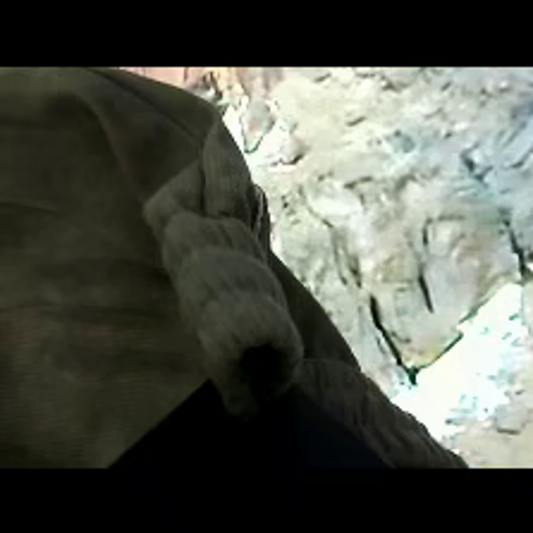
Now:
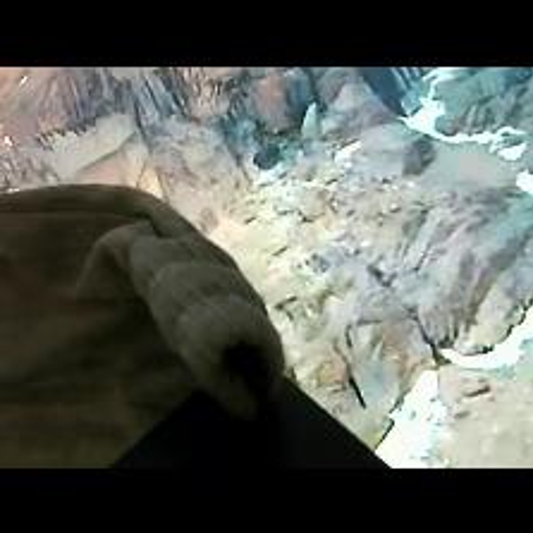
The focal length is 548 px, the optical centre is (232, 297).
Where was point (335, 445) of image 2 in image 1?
on the gripper
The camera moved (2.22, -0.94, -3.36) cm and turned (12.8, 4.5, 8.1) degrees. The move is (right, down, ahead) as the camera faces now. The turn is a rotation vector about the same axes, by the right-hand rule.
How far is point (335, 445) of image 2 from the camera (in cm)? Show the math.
Same point in image 1: it moves with the camera, so can't triangulate
Depth ≈ 10.9 cm
